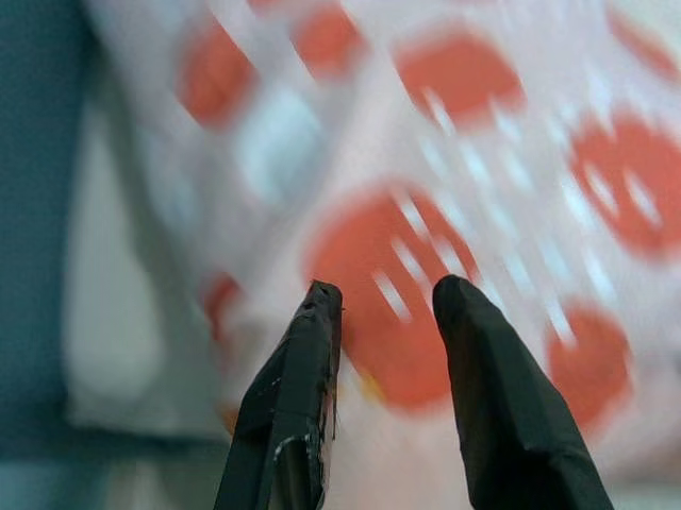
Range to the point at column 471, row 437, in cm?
7.6cm.
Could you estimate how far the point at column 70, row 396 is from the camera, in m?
Roughly 0.361m.
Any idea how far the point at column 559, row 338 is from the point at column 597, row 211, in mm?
Around 53mm.
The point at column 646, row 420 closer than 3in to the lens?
No
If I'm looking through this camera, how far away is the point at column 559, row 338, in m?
Estimated at 0.159m.
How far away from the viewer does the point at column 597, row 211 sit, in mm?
Close to 171mm.
